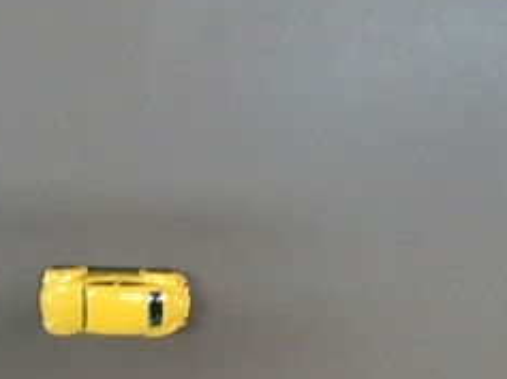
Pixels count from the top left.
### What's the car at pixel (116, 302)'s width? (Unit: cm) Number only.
4

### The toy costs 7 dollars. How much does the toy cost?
7 dollars

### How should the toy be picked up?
Grip it gently by its sides

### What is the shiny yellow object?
A toy car

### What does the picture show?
A small yellow toy car sits on a plain grey surface, seen from above.

